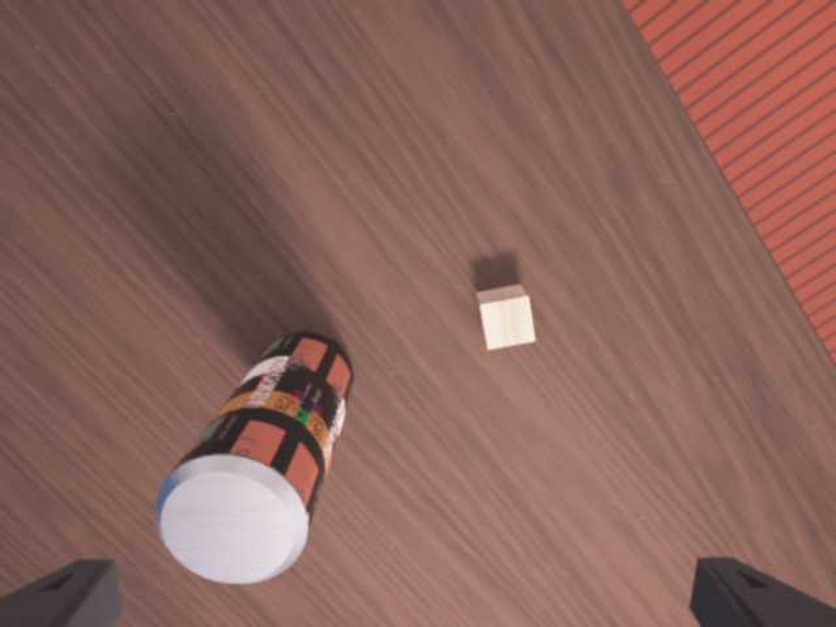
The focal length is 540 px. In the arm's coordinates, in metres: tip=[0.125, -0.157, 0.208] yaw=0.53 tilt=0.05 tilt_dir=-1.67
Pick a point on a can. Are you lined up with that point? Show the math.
Can: at (259, 464)
Going straight down, the gripper lands at: (421, 286)
Gap right in the image ≈ -0.052 m
Gap up in the image ≈ -0.029 m
Image right, in the arm's axes = (cos(yaw), sin(yaw)) = (cos(0.53), sin(0.53)) = (0.863, 0.506)
Image up, in the arm's axes = (-sin(yaw), cos(yaw)) = (-0.506, 0.863)
Move = gap right * image right + gap up * image up = -0.052 * (0.863, 0.506) + (-0.029) * (-0.506, 0.863) = (-0.030, -0.051) m
Goal = tip + move = (0.125, -0.157) + (-0.030, -0.051) = (0.095, -0.208) m
Distance to move = sqrt((-0.030)^2 + (-0.051)^2) = 0.059 m
Lined up (within 0.02 m)? 0.059 >= 0.02, so no
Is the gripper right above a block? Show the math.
Block: at (506, 316)
Going straight down, the gripper lands at: (421, 286)
Gap right in the image ≈ 0.043 m
Gap up in the image ≈ -0.009 m
Image right, in the arm's axes = (cos(yaw), sin(yaw)) = (cos(0.53), sin(0.53)) = (0.863, 0.506)
Image up, in the arm's axes = (-sin(yaw), cos(yaw)) = (-0.506, 0.863)
Move = gap right * image right + gap up * image up = 0.043 * (0.863, 0.506) + (-0.009) * (-0.506, 0.863) = (0.042, 0.014) m
Goal = tip + move = (0.125, -0.157) + (0.042, 0.014) = (0.167, -0.143) m
Distance to move = sqrt(0.042^2 + 0.014^2) = 0.044 m
Lined up (within 0.02 m)? 0.044 >= 0.02, so no
